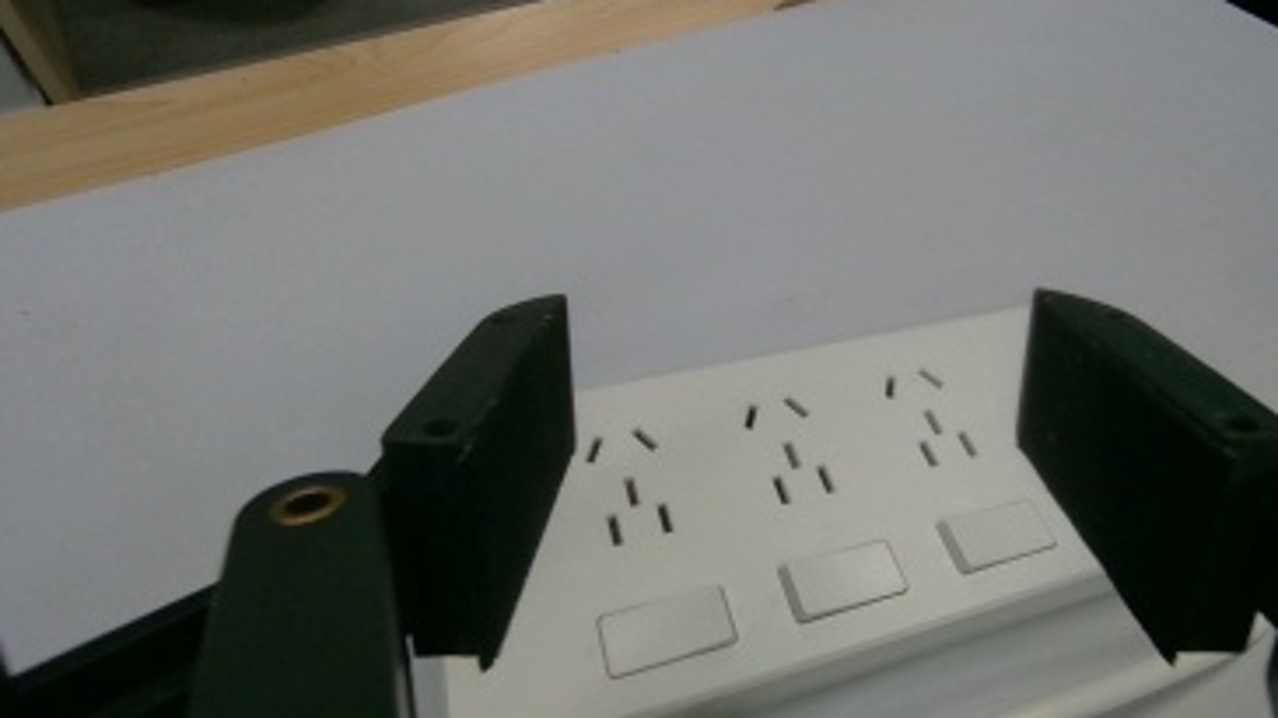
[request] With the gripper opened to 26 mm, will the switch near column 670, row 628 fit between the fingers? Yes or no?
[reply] yes
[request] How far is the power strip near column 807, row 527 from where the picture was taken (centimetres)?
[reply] 19.0 cm
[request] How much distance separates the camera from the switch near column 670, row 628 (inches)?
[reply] 6.7 in
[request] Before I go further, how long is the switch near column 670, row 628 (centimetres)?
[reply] 3.0 cm
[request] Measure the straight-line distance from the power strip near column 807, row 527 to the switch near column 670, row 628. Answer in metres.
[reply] 0.042 m
